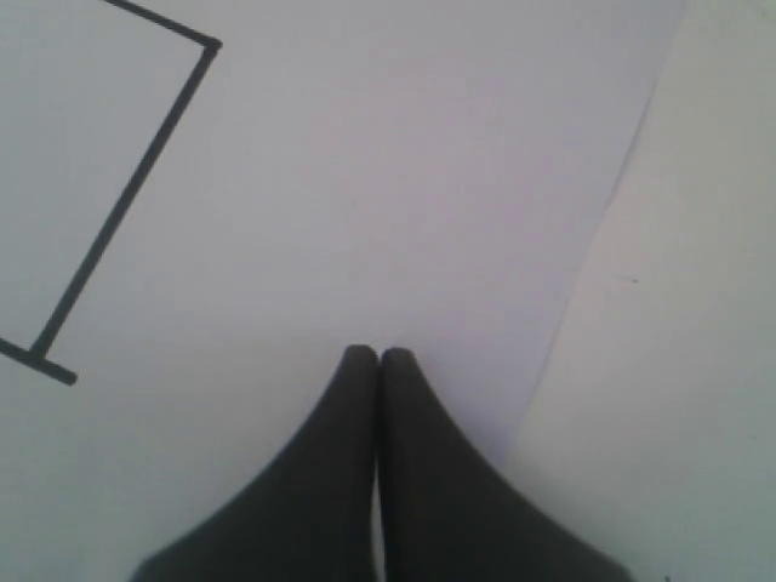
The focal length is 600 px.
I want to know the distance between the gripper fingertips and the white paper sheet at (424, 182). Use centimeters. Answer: 5.7 cm
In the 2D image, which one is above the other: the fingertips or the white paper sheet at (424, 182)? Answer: the white paper sheet at (424, 182)
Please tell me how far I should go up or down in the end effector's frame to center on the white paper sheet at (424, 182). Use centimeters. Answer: up 4.1 cm
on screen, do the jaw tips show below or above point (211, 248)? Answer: below
